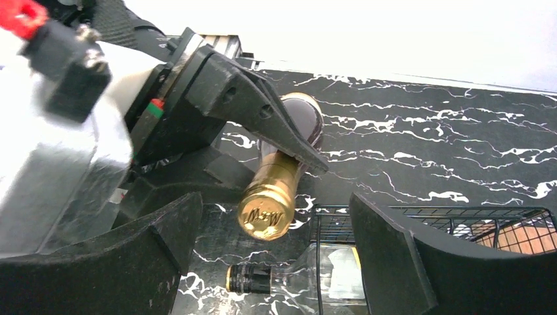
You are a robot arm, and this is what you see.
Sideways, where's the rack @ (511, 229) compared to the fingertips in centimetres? right: 22.9
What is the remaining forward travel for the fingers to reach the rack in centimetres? 4.1
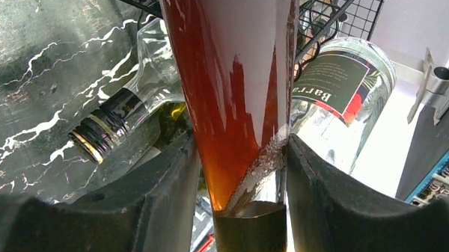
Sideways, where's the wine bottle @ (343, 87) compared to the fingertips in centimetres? right: 8.8
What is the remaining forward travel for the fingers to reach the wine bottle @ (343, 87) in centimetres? 11.0
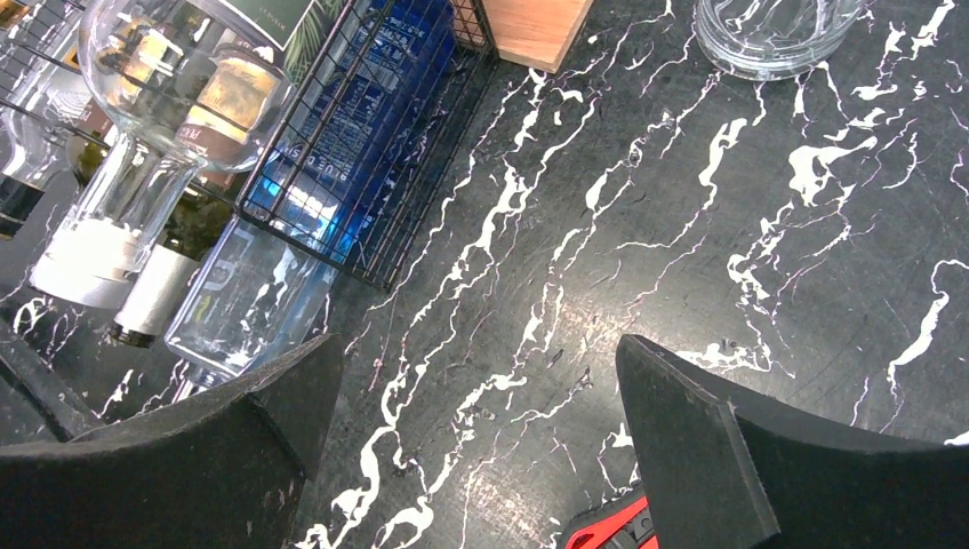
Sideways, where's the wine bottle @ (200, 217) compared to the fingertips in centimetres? left: 19.2
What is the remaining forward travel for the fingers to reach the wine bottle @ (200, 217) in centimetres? 17.1
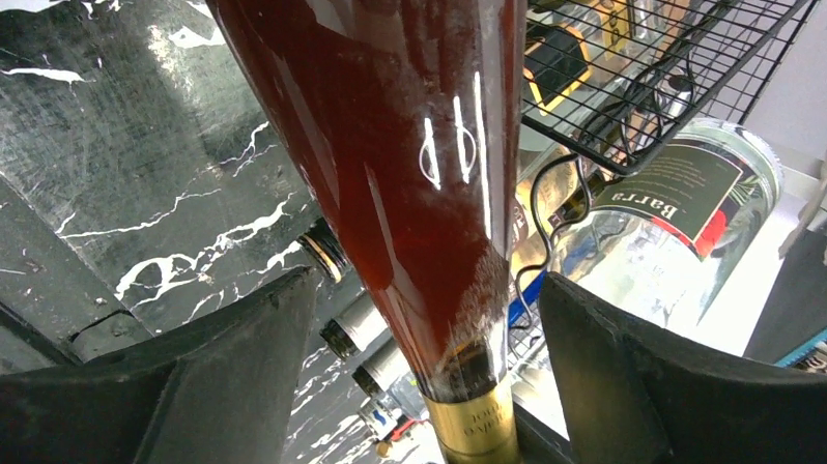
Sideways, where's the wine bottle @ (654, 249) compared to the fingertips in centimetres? right: 12.1
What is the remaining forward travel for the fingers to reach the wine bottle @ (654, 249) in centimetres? 6.1
